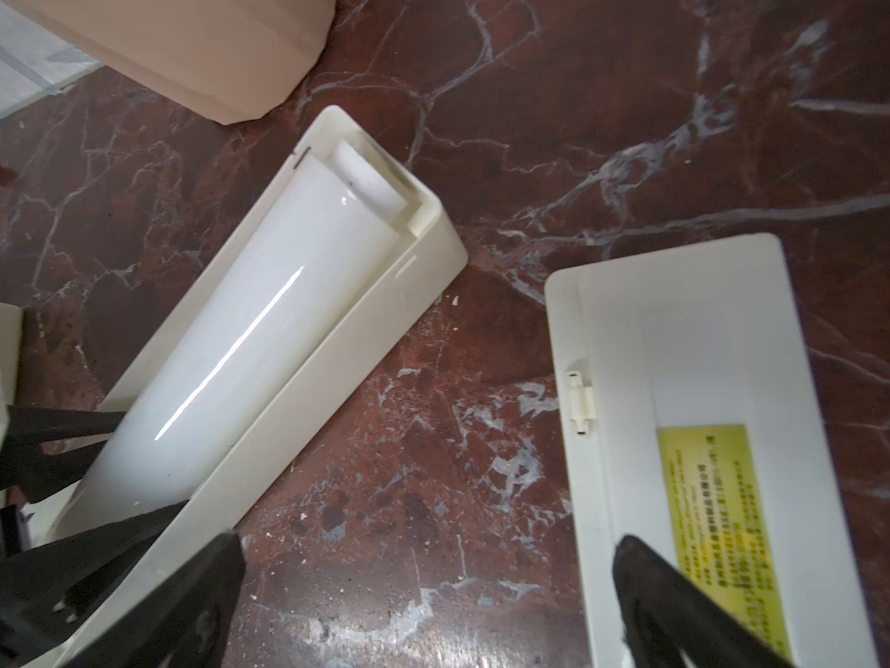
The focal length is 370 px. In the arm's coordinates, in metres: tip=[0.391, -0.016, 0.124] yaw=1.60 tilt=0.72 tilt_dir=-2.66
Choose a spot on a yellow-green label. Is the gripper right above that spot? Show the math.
Yellow-green label: at (711, 481)
Where the gripper would land: (500, 475)
Gap right in the picture ≈ 0.086 m
Gap up in the picture ≈ 0.008 m
Picture right, in the arm's axes = (cos(yaw), sin(yaw)) = (cos(1.60), sin(1.60)) = (-0.029, 1.000)
Picture up, in the arm's axes = (-sin(yaw), cos(yaw)) = (-1.000, -0.029)
Move = gap right × picture right + gap up × picture up = 0.086 × (-0.029, 1.000) + 0.008 × (-1.000, -0.029) = (-0.010, 0.086) m
Target = tip + move = (0.391, -0.016) + (-0.010, 0.086) = (0.381, 0.070) m
Length of the move = √((-0.010)² + 0.086²) = 0.087 m
Lined up (within 0.02 m)? 0.087 ≥ 0.02, so no
